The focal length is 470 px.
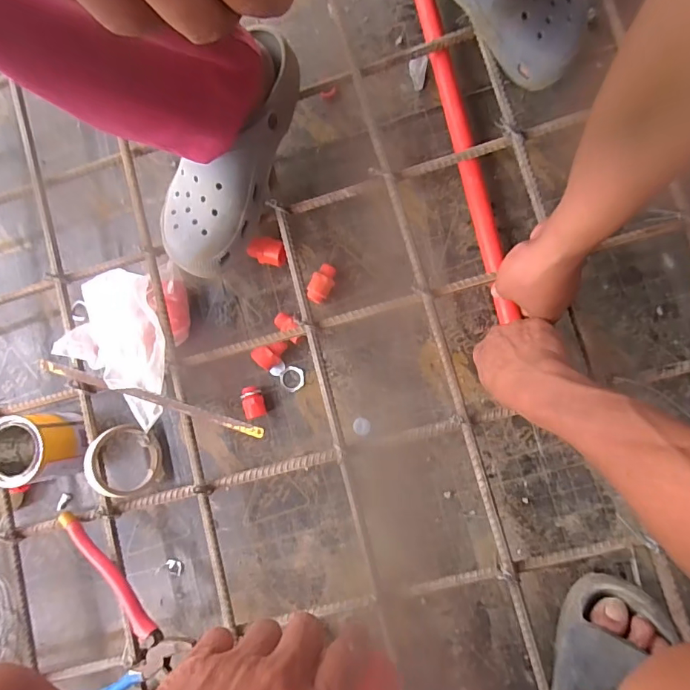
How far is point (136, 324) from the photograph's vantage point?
57.3cm

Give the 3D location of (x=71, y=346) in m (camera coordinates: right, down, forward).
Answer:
(-0.342, 0.001, 0.590)

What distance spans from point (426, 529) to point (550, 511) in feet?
0.48

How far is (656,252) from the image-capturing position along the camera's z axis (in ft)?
1.85

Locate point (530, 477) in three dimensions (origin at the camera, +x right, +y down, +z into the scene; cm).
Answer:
(22.3, 15.9, 56.6)

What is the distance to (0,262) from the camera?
71.0 cm

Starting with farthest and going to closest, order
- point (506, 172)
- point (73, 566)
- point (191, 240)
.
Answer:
1. point (73, 566)
2. point (506, 172)
3. point (191, 240)

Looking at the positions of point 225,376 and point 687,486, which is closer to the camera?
point 687,486

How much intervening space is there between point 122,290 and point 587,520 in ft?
2.01

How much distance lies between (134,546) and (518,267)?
593mm

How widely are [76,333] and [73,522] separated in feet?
0.76

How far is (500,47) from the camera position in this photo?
0.53 meters

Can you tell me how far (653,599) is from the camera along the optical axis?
18.61 inches

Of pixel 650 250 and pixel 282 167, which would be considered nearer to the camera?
pixel 650 250

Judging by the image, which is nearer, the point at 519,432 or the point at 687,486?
the point at 687,486

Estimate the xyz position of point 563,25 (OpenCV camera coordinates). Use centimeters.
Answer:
(24.1, -35.2, 51.9)

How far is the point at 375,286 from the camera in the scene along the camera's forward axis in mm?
612

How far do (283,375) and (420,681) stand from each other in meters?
0.40

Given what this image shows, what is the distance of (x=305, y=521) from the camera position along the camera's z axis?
606 mm

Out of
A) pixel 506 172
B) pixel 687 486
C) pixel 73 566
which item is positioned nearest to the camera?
pixel 687 486

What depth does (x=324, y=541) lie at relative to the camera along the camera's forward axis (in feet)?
1.97

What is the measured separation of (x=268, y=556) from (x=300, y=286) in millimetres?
346

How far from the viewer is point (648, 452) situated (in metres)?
0.31
